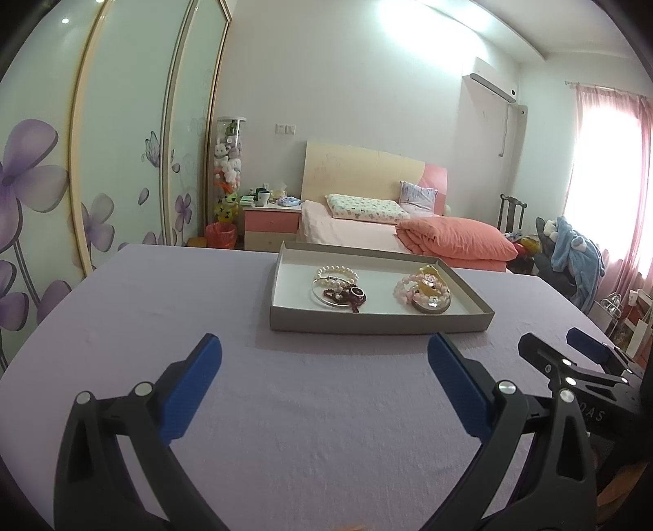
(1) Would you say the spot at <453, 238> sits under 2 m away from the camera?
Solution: yes
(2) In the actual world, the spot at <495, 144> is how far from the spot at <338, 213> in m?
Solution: Around 2.29 m, point to point.
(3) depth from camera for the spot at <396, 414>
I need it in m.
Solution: It's 0.20 m away.
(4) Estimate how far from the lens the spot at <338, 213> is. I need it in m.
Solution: Estimated at 1.84 m.
